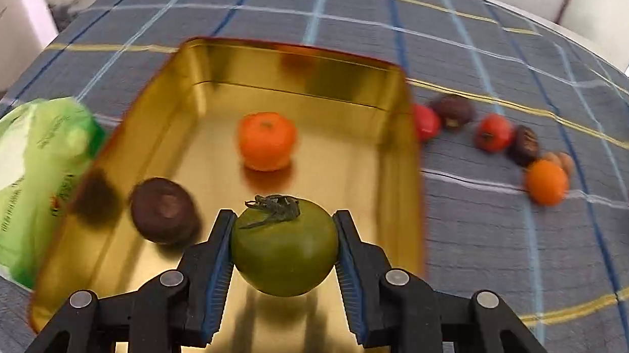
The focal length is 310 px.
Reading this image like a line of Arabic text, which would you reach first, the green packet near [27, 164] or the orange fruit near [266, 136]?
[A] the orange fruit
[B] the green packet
[A] the orange fruit
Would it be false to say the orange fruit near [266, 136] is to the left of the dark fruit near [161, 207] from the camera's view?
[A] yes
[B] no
[A] yes
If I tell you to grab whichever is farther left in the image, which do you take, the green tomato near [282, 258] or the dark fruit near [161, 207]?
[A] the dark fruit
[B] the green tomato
[A] the dark fruit
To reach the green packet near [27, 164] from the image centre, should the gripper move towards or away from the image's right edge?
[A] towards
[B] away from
[B] away from
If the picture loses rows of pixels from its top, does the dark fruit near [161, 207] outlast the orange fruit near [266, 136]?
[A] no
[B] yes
[B] yes
